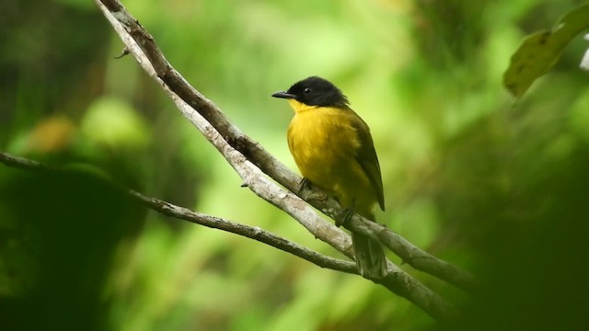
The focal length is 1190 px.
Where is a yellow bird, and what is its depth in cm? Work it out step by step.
Pixel: (337, 157)
Edges: (306, 78), (385, 273)
Span in the image = sqrt((385 - 306)^2 + (273 - 78)^2) = 210 px
Real span ≈ 15.0 cm
Depth = focal length * real span / span in the image = 1190 * 15.0 / 210 = 85.0 cm
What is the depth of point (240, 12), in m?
1.098
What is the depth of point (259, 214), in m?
0.934
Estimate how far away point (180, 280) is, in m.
0.929
